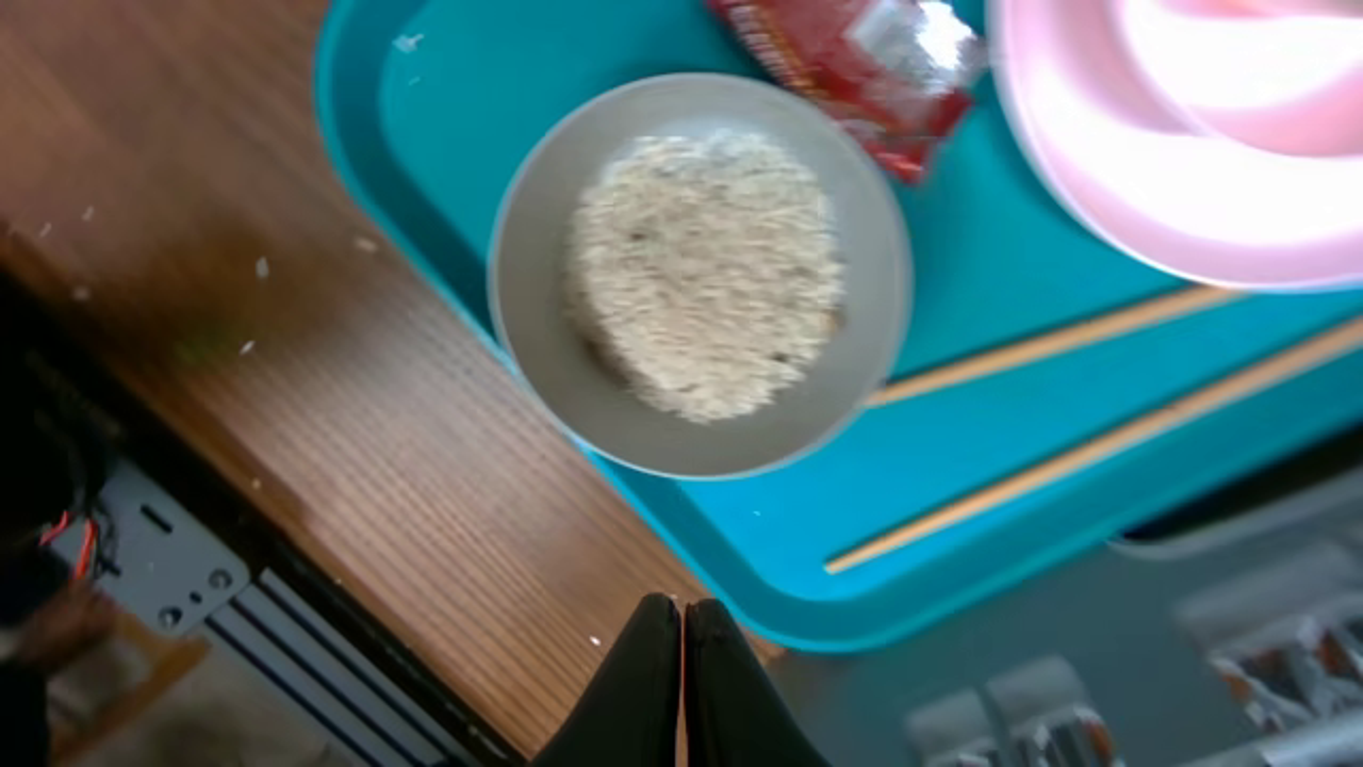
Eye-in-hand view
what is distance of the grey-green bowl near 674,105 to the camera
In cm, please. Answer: The grey-green bowl near 674,105 has a depth from the camera of 21.2cm.
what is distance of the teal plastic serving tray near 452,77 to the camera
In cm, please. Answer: The teal plastic serving tray near 452,77 has a depth from the camera of 22.6cm.
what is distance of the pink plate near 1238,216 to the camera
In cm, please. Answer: The pink plate near 1238,216 has a depth from the camera of 20.6cm.
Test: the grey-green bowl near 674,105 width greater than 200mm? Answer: no
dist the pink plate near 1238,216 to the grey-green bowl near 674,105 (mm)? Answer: The grey-green bowl near 674,105 lies at a distance from the pink plate near 1238,216 of about 174mm.
